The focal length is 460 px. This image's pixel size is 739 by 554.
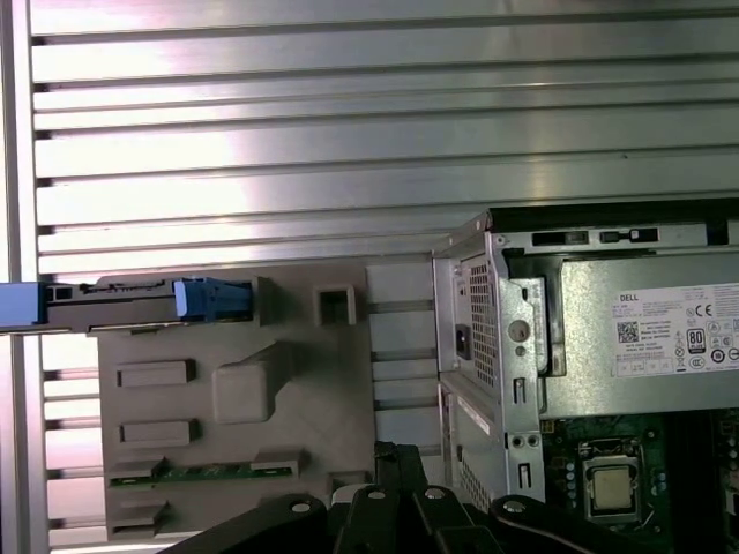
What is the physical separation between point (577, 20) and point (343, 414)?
38.7cm

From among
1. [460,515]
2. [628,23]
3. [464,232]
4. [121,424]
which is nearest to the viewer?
[460,515]

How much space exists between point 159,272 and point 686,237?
14.08 inches

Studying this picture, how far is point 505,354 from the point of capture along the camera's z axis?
204 mm

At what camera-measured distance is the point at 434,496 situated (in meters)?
0.112

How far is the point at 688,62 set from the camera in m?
0.388

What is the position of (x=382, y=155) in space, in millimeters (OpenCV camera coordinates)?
(11, -106, 380)

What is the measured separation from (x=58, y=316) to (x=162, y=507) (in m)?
0.209

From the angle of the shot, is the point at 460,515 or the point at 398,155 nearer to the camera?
the point at 460,515

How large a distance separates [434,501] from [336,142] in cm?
32.1

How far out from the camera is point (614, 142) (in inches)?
15.15

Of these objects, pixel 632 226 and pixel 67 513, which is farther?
pixel 67 513

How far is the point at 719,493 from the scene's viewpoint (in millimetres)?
355

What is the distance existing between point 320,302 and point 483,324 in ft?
0.385

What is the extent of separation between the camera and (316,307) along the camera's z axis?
330mm

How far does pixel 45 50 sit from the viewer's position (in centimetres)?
37.6

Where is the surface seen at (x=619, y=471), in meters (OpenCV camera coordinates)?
(0.194, 0.147, 0.352)

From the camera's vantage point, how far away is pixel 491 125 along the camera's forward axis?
0.383m

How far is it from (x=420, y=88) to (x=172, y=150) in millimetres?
213

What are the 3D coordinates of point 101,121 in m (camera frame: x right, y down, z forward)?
(-0.224, -0.134, 0.376)

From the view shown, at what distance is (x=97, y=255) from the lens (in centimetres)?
37.2

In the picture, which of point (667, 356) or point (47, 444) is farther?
point (47, 444)

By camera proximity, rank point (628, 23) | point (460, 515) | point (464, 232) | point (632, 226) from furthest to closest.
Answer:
point (628, 23)
point (464, 232)
point (632, 226)
point (460, 515)
